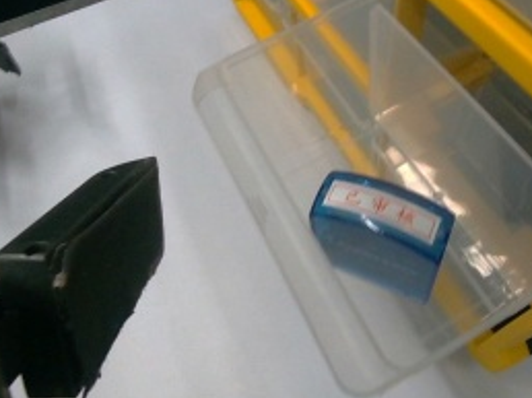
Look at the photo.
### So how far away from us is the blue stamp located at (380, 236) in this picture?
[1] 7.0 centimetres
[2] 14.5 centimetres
2

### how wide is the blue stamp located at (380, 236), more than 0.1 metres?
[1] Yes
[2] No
2

